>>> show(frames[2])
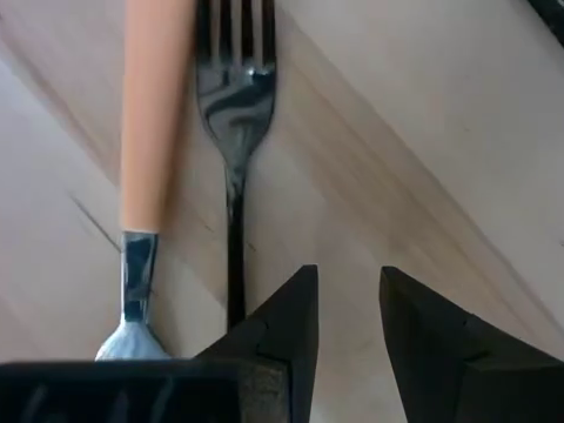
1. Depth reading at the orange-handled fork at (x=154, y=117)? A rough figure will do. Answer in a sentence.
The camera is 0.11 metres from the orange-handled fork at (x=154, y=117).
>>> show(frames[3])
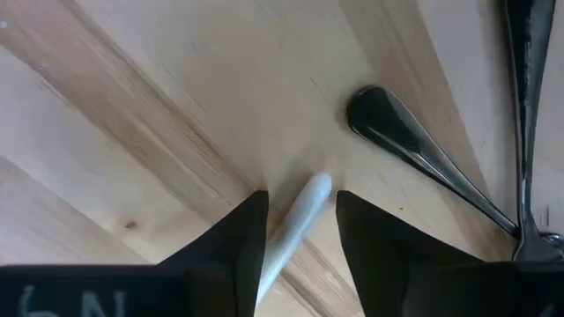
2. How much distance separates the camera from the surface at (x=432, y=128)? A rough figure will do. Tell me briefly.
Roughly 0.10 metres.
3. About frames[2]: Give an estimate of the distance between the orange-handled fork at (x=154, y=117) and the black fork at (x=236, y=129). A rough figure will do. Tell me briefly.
Around 0.02 metres, point to point.
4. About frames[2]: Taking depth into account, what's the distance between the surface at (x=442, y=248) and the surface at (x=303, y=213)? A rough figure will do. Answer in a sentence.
That's roughly 0.05 metres.
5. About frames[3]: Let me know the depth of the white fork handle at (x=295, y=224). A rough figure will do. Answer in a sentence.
I'd say 0.11 metres.
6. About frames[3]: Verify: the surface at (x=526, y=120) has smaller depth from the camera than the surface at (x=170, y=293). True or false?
False
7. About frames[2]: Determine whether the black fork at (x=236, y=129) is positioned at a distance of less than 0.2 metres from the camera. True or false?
True
